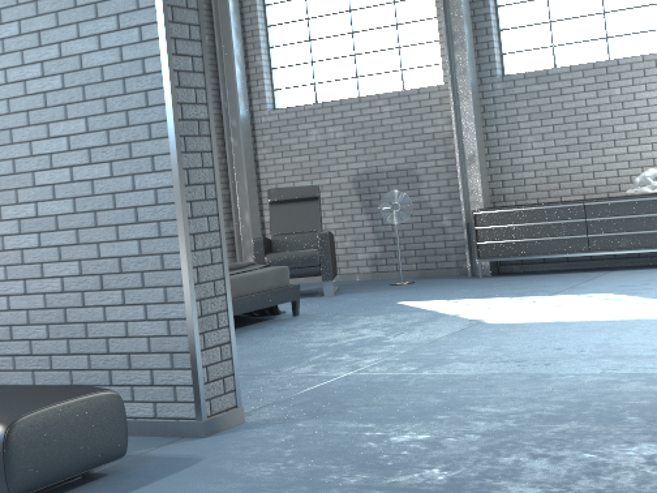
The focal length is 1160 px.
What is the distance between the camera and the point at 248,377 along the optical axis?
6580 mm

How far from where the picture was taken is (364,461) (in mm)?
4319

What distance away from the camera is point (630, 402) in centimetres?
494

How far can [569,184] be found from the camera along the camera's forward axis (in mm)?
11624

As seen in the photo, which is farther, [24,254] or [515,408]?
[24,254]

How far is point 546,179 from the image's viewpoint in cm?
1172

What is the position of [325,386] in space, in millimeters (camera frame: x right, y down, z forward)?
(-20, 719, 6031)

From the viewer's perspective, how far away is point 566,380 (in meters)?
5.58

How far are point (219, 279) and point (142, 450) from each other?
0.82m

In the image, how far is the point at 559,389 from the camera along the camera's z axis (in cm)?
537

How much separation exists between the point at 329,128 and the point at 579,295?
4483 millimetres

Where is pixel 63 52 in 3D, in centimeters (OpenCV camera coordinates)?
(-122, -89, 522)

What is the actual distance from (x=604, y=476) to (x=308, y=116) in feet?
31.1

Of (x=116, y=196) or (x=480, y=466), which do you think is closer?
(x=480, y=466)

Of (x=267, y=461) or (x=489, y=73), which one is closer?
(x=267, y=461)

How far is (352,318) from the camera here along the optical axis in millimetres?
9075

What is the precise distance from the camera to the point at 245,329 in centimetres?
905

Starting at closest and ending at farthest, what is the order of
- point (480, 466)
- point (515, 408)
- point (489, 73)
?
point (480, 466)
point (515, 408)
point (489, 73)

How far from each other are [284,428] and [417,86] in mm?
7971

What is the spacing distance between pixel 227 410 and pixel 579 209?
6616 millimetres

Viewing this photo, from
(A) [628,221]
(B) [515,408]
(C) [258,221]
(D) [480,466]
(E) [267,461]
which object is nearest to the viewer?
(D) [480,466]

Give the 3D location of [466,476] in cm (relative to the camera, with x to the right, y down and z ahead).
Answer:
(46, 77, 396)

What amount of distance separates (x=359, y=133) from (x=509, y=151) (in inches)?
68.1
